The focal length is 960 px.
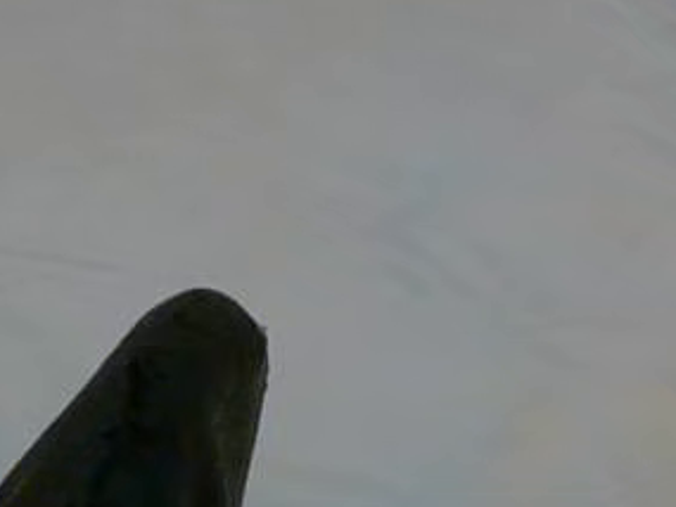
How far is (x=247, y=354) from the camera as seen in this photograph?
0.328 ft

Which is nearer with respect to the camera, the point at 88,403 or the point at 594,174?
the point at 88,403

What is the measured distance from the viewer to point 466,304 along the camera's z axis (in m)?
0.311

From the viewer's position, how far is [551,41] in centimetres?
41.5

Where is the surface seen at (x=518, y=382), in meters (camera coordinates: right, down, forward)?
(0.055, 0.039, 0.287)

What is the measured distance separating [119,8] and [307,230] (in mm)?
201

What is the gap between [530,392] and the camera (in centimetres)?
28.5

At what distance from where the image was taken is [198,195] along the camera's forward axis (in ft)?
1.216

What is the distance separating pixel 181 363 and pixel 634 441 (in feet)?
0.694

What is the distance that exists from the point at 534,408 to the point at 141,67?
254mm

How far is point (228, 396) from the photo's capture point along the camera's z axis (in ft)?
0.298

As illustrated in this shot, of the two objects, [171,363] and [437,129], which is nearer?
[171,363]

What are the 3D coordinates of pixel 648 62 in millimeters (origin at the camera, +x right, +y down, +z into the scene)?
(131, -80, 394)

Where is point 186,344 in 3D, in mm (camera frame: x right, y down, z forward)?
(-14, 8, 90)

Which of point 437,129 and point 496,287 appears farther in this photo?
point 437,129

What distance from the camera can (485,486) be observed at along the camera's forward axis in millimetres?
269

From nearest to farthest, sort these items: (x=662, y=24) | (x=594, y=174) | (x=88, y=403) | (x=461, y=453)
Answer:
(x=88, y=403), (x=461, y=453), (x=594, y=174), (x=662, y=24)

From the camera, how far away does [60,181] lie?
38.9 cm

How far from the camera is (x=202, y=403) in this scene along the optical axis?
0.084 metres

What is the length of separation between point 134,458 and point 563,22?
1.279 feet

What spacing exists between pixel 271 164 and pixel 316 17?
109 mm

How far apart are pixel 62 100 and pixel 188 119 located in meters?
0.062

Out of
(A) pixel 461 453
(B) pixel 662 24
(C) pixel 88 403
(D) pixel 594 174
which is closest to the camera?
(C) pixel 88 403
